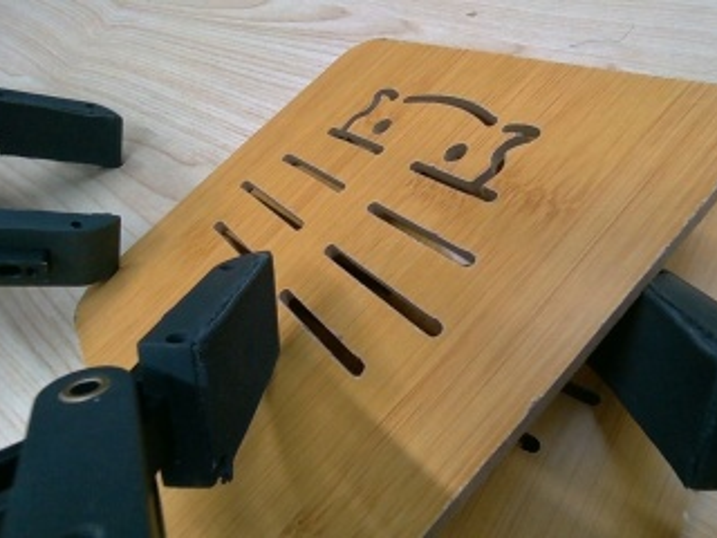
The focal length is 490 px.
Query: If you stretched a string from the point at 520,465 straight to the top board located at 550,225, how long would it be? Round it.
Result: From the point at 520,465 to the top board located at 550,225 it is 0.05 m.
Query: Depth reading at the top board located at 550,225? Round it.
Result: Along the camera's viewing axis, the top board located at 550,225 is 0.09 m out.
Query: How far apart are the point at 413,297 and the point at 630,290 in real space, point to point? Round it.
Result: Measured point to point, the point at 413,297 and the point at 630,290 are 0.04 m apart.
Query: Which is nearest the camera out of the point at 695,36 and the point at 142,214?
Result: In this photo, of the point at 695,36 and the point at 142,214, the one closer to the camera is the point at 695,36.
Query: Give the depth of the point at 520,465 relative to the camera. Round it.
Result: The image puts the point at 520,465 at a depth of 0.10 m.
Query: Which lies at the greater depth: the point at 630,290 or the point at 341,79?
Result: From the camera's viewpoint, the farther of the point at 630,290 and the point at 341,79 is the point at 341,79.
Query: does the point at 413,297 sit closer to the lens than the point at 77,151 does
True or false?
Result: True
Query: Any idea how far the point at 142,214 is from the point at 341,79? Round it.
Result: Taking depth into account, the point at 142,214 and the point at 341,79 are 0.09 m apart.
